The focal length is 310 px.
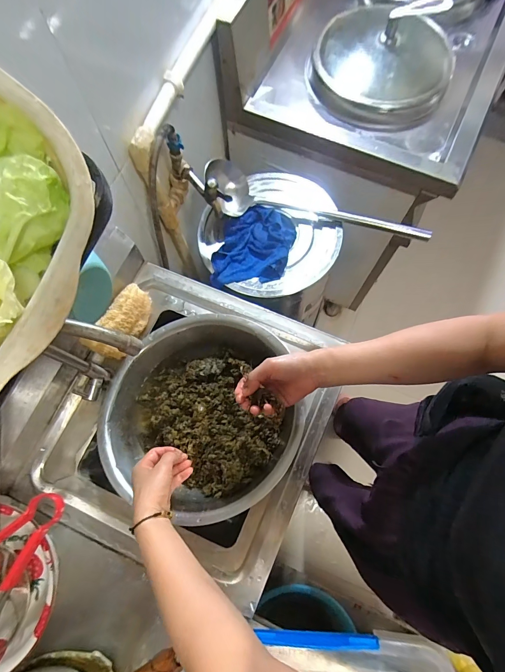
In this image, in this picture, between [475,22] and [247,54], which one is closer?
[247,54]

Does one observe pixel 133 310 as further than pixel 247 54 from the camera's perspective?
No

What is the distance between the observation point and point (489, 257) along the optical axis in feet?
6.040

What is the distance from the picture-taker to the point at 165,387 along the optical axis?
603 millimetres

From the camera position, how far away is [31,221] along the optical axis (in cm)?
21.8

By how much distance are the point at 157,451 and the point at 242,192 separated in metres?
0.595

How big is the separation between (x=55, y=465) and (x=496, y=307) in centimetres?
243.3

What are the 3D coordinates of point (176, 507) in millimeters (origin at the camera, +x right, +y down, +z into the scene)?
(-119, 273, 443)

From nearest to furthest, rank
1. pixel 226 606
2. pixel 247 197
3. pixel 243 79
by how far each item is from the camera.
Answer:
pixel 226 606 → pixel 247 197 → pixel 243 79

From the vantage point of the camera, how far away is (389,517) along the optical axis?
1.242 ft

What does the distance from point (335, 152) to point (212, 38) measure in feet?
1.066

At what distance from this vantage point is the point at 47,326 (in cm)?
20.9

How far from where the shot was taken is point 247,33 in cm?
73.2

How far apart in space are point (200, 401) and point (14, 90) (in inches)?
17.26

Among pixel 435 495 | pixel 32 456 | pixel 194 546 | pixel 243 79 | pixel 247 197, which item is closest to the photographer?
pixel 435 495

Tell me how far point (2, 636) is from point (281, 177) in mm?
1007

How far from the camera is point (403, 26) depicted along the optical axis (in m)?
0.789

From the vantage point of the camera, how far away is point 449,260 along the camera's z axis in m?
1.830

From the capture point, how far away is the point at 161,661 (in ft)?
0.972

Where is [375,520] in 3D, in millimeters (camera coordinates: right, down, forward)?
(176, 269, 405)

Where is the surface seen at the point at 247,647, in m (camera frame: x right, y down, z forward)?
(-0.005, 0.283, 0.235)

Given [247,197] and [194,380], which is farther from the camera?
[247,197]

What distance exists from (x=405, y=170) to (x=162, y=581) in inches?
34.67
